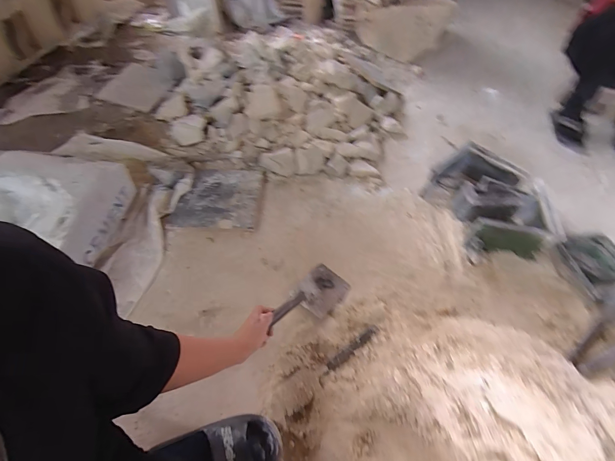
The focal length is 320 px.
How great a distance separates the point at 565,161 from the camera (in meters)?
1.232

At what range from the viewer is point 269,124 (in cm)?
113.3

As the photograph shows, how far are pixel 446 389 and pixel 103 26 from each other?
202.7 centimetres

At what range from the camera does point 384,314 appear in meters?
0.769

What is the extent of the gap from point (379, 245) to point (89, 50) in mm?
1497

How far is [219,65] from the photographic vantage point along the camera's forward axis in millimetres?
1137

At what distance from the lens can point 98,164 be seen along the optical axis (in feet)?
2.807

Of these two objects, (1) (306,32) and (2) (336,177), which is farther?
(1) (306,32)

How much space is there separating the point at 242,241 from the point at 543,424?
2.408 feet

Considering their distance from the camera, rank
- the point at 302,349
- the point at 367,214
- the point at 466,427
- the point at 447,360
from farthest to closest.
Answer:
the point at 367,214 → the point at 302,349 → the point at 447,360 → the point at 466,427

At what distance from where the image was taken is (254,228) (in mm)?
914

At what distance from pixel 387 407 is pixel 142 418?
48.1 centimetres

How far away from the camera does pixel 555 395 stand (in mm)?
507

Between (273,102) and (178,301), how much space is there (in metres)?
0.756

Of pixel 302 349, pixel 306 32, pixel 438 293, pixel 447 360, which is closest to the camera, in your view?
pixel 447 360

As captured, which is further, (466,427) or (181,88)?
(181,88)

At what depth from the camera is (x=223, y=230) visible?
90.4 cm

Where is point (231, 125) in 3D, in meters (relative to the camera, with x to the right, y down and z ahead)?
(-0.257, -0.354, 1.085)

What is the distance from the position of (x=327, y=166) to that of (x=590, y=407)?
847mm

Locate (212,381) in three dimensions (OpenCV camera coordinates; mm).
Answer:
(-203, 323, 687)

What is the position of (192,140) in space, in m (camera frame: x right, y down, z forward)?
(-0.386, -0.300, 1.073)

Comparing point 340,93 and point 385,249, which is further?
point 340,93

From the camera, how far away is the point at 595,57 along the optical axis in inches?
46.88
